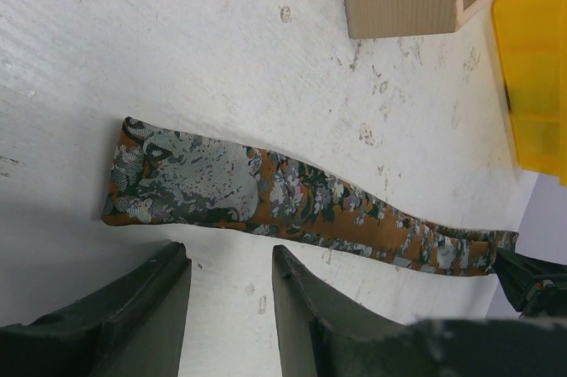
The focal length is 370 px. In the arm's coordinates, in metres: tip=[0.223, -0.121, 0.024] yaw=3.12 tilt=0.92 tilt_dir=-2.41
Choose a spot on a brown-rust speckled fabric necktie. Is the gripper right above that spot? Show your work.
Brown-rust speckled fabric necktie: pixel (191, 179)
Going straight down, the gripper lands at: (202, 238)
Gap right in the picture ≈ -0.011 m
Gap up in the picture ≈ 0.030 m
Picture right, in the arm's axes = (cos(yaw), sin(yaw)) = (cos(3.12), sin(3.12)) = (-1.000, 0.022)
Picture up, in the arm's axes = (-sin(yaw), cos(yaw)) = (-0.022, -1.000)
Move = gap right * picture right + gap up * picture up = -0.011 * (-1.000, 0.022) + 0.030 * (-0.022, -1.000) = (0.010, -0.030) m
Target = tip + move = (0.223, -0.121) + (0.010, -0.030) = (0.233, -0.151) m
Length of the move = sqrt(0.010^2 + (-0.030)^2) = 0.032 m
Lined up (within 0.02 m)? 0.032 >= 0.02, so no
